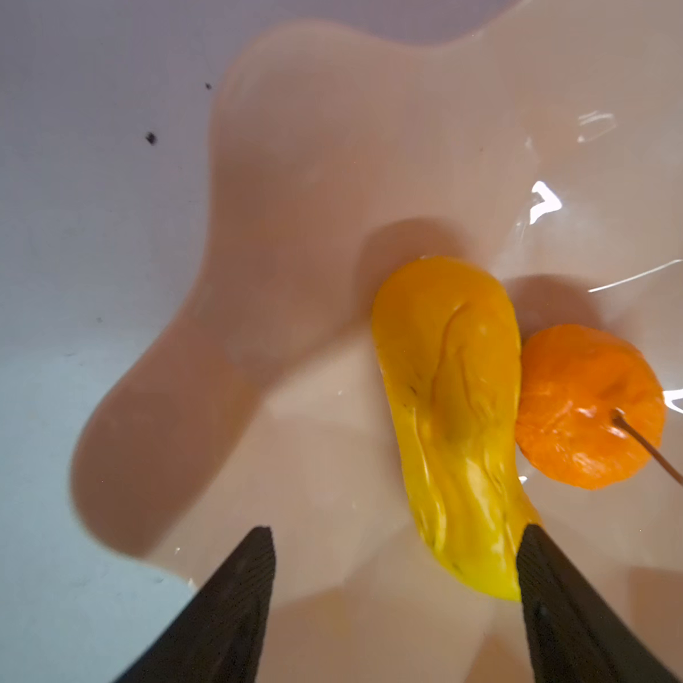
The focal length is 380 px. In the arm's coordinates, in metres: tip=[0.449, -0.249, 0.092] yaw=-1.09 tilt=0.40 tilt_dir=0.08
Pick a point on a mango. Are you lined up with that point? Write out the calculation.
Mango: at (450, 414)
Spot straight below the gripper: (360, 452)
Gap right in the image ~ 0.025 m
Gap up in the image ~ 0.024 m
Image right, in the arm's axes = (cos(yaw), sin(yaw)) = (cos(-1.09), sin(-1.09)) = (0.462, -0.887)
Image up, in the arm's axes = (-sin(yaw), cos(yaw)) = (0.887, 0.462)
Move = gap right * image right + gap up * image up = 0.025 * (0.462, -0.887) + 0.024 * (0.887, 0.462) = (0.033, -0.011) m
New position = tip + move = (0.449, -0.249) + (0.033, -0.011) = (0.482, -0.260) m
Length of the move = sqrt(0.033**2 + (-0.011)**2) = 0.035 m
Lined up (within 0.02 m)? 0.035 >= 0.02, so no
